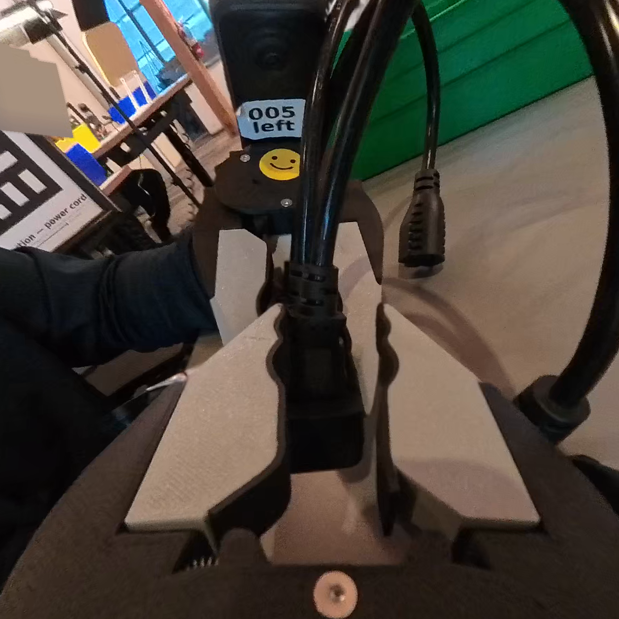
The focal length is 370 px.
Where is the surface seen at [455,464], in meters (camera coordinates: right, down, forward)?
(0.029, 0.031, 0.068)

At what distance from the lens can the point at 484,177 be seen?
1.010 ft

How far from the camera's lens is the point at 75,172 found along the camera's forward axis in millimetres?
759

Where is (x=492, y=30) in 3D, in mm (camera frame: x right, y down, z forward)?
(150, -222, 310)

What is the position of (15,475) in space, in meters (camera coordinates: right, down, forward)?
(-0.240, 0.139, 0.311)

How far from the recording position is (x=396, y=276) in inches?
10.99

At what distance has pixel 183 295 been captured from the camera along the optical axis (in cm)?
35.0

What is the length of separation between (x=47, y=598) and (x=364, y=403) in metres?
0.121

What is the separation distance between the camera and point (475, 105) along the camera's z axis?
352 mm

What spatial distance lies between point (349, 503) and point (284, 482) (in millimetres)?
121

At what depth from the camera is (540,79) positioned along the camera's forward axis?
33.2 cm

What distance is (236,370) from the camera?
3.82 inches

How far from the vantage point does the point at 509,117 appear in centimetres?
35.3

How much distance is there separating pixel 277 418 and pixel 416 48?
1.159 ft

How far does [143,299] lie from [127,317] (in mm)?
31

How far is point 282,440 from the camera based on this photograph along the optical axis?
0.247 ft
